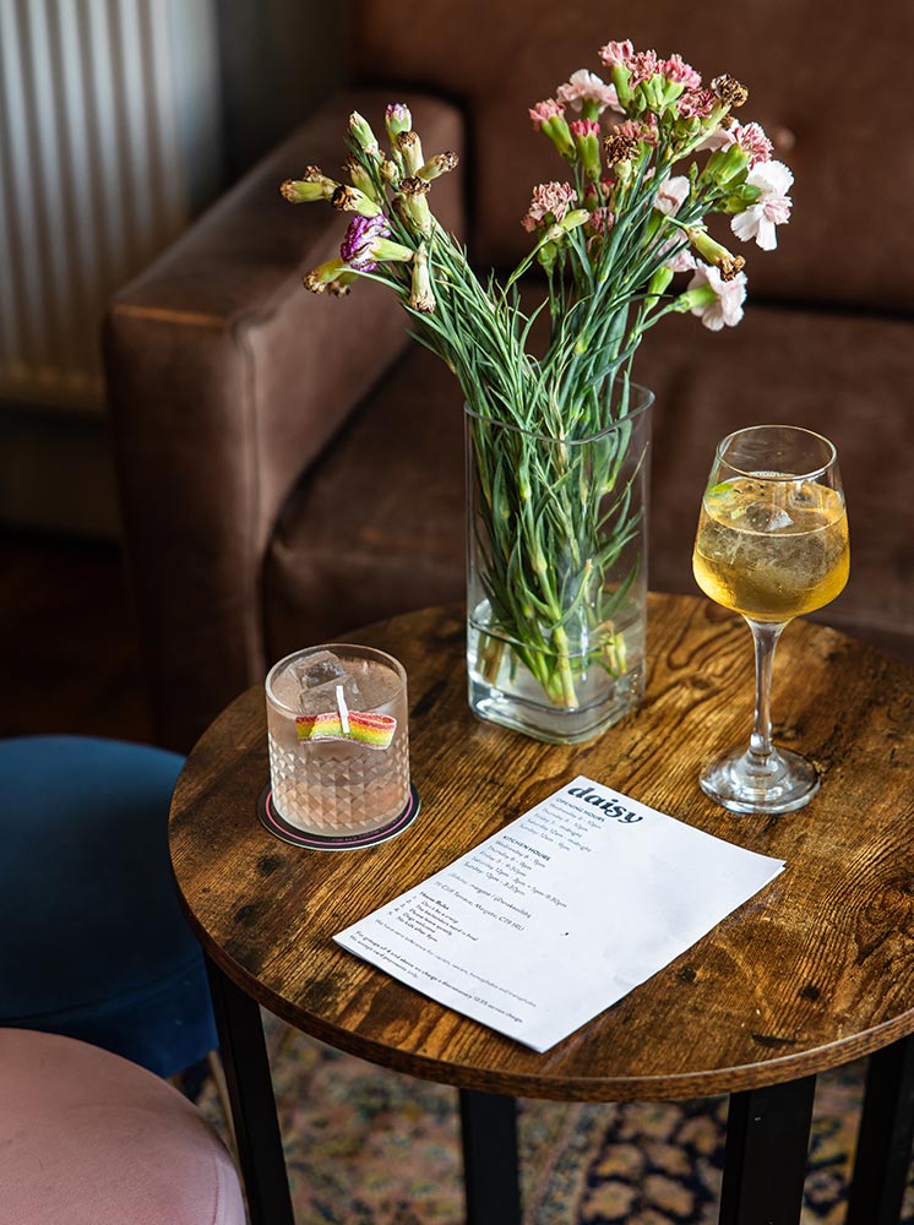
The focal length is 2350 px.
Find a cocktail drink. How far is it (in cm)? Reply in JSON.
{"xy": [770, 583], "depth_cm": 129.3}
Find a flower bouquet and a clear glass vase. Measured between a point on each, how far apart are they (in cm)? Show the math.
Flower bouquet: at (581, 365), depth ≈ 134.4 cm
Clear glass vase: at (559, 572), depth ≈ 137.6 cm
Gap in the image plane ≈ 11.8 cm
Depth gap = 137.6 − 134.4 = 3.2 cm
Distance = √(gap in the image plane² + depth gap²) = √(11.8² + 3.2²) = 12.2 cm
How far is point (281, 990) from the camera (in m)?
1.225
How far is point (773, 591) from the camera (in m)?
1.296
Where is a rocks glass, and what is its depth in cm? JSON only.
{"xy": [339, 739], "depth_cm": 131.0}
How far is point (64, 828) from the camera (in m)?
1.568
